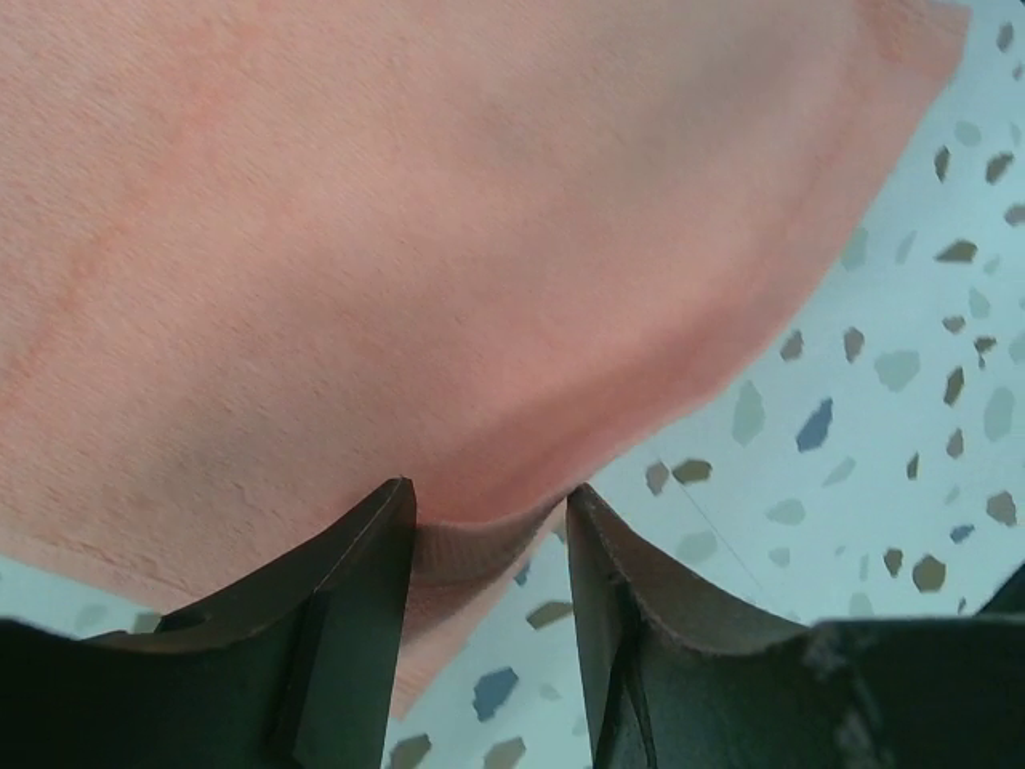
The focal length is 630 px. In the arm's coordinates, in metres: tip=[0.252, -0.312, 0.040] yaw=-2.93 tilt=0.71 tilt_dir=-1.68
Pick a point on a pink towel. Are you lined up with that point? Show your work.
Pink towel: pixel (329, 249)
Spot straight below the gripper: (469, 465)
Gap right in the picture ≈ -0.034 m
Gap up in the picture ≈ 0.057 m
Picture right, in the arm's axes = (cos(yaw), sin(yaw)) = (cos(-2.93), sin(-2.93)) = (-0.978, -0.210)
Picture up, in the arm's axes = (-sin(yaw), cos(yaw)) = (0.210, -0.978)
Move = gap right × picture right + gap up × picture up = -0.034 × (-0.978, -0.210) + 0.057 × (0.210, -0.978) = (0.045, -0.049) m
New position = tip + move = (0.252, -0.312) + (0.045, -0.049) = (0.297, -0.361) m
Length of the move = √(0.045² + (-0.049)²) = 0.067 m
Lined up (within 0.02 m)? 0.067 ≥ 0.02, so no
